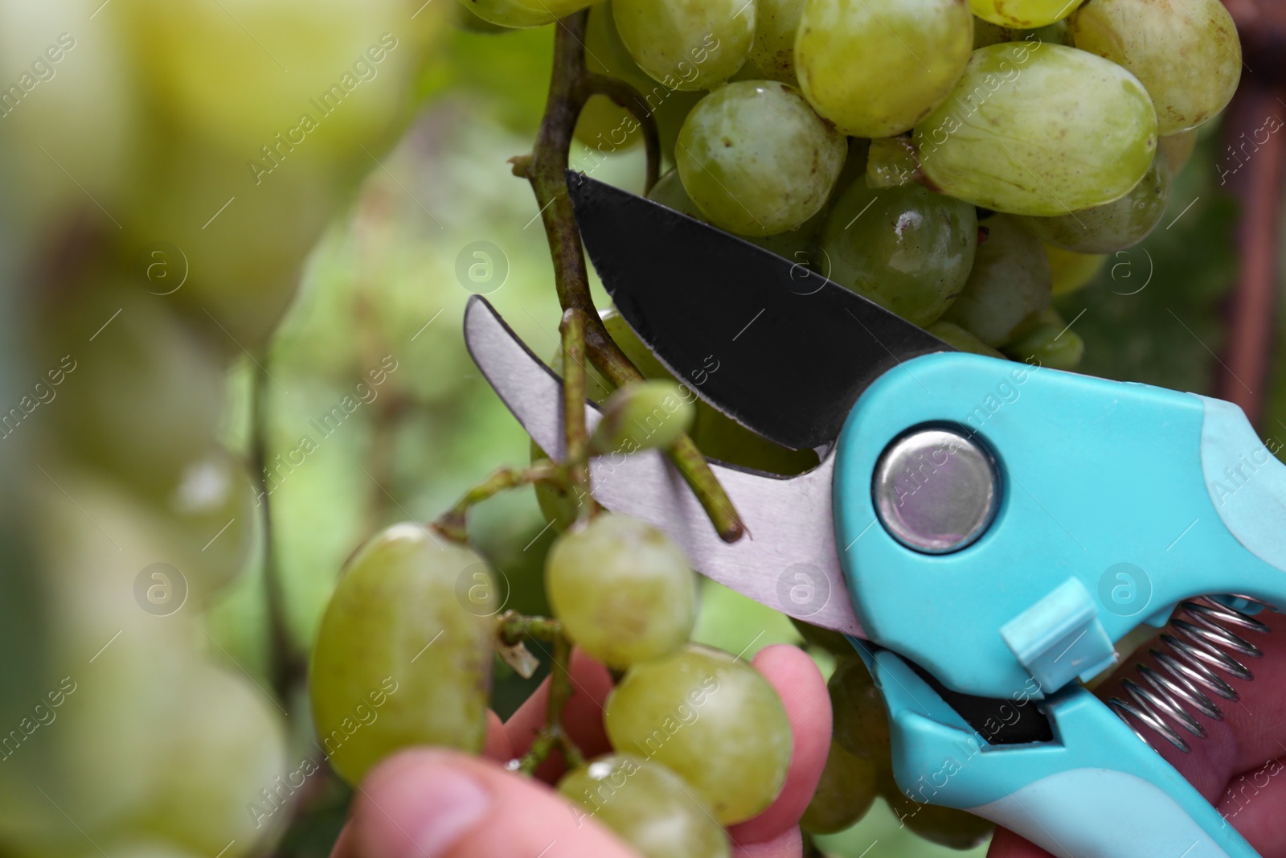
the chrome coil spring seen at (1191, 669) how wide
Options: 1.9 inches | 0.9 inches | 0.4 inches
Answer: 0.4 inches
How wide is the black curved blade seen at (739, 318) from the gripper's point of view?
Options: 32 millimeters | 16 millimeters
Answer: 16 millimeters
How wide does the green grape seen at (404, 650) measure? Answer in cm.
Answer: 1.5 centimeters.
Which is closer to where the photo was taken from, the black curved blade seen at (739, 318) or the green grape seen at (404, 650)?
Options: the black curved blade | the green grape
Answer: the green grape
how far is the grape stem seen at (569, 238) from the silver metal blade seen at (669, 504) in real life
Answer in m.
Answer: 0.031 meters.
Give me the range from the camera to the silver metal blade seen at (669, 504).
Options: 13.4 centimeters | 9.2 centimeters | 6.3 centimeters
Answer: 13.4 centimeters
